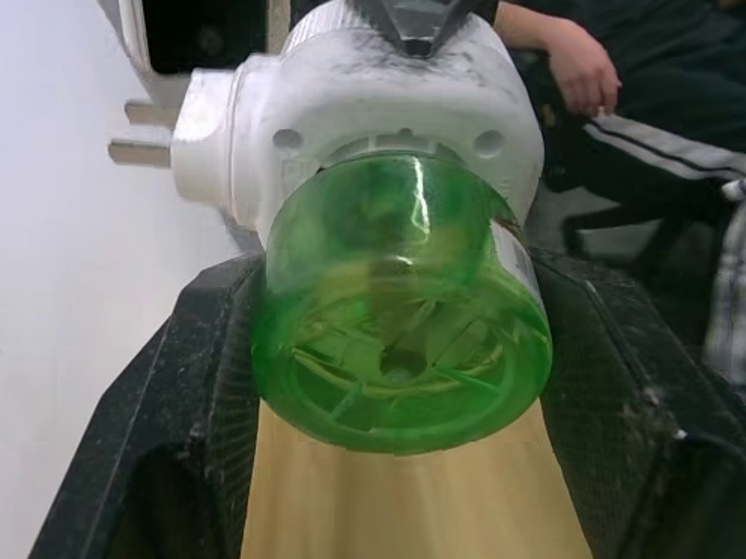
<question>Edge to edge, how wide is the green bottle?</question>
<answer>About 3.7 centimetres, judging by the image.</answer>
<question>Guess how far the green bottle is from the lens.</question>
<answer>About 8.2 centimetres.</answer>
